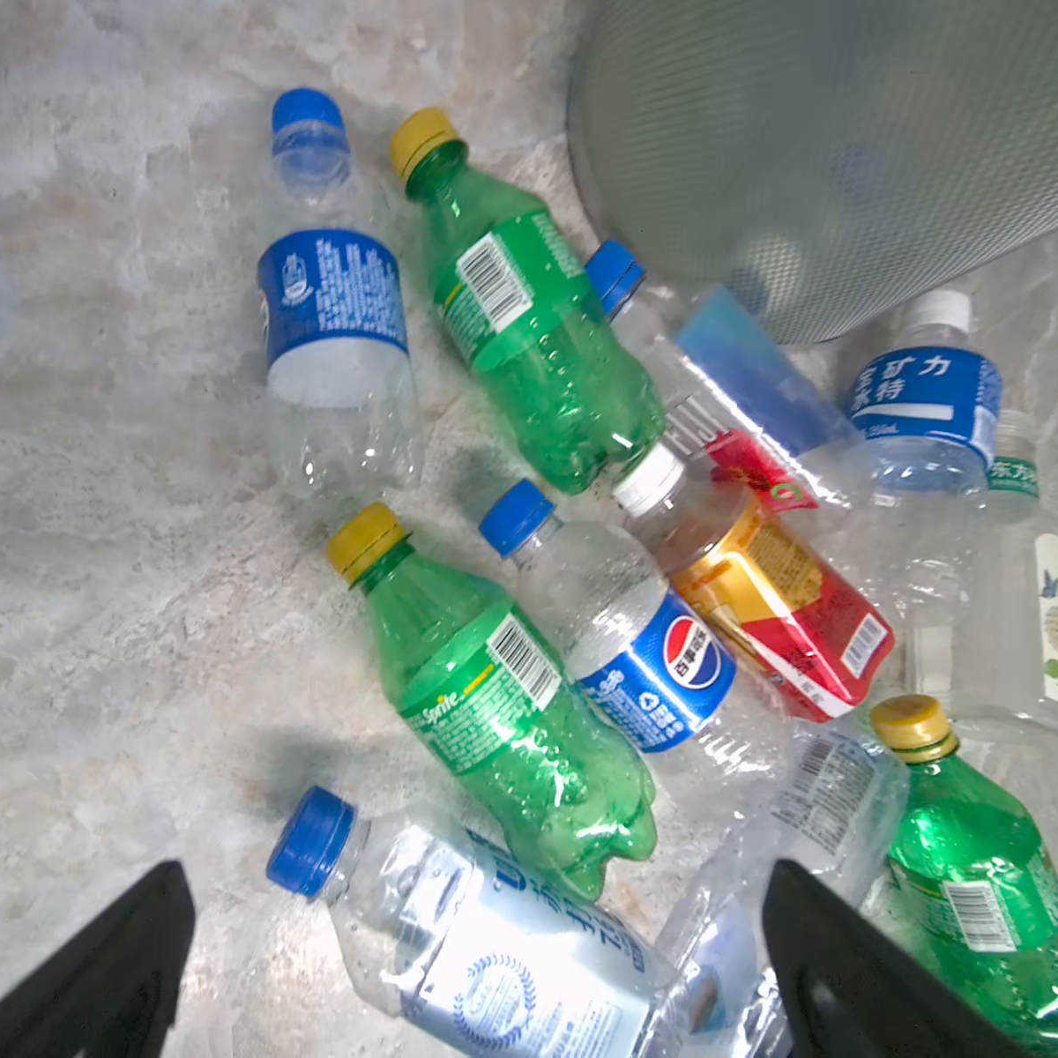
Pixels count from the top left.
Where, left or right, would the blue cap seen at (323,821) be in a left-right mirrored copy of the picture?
right
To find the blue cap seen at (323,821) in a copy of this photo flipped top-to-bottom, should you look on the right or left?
left
